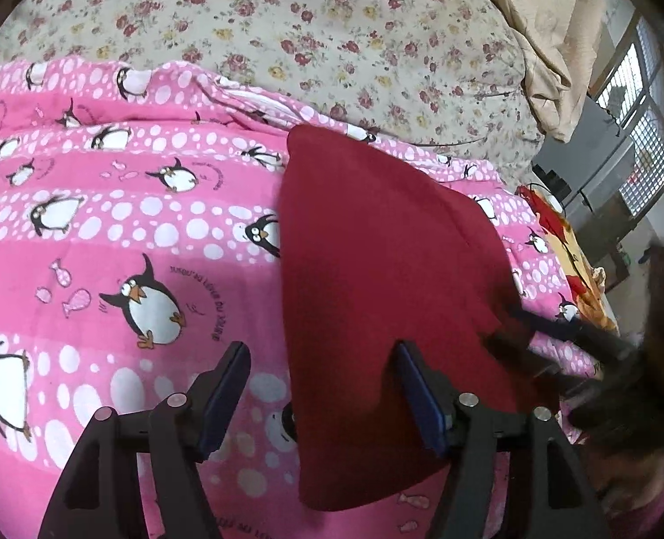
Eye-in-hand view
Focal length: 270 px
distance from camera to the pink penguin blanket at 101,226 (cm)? ~13.8 cm
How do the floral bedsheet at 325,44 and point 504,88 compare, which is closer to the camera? the floral bedsheet at 325,44
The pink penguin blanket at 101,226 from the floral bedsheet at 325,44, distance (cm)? ~38.8 cm
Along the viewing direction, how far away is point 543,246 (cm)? ~37.7 cm
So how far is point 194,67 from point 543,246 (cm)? ~59.0 cm
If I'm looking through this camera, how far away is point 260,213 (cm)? ~21.6 cm
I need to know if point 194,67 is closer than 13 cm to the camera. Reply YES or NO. NO
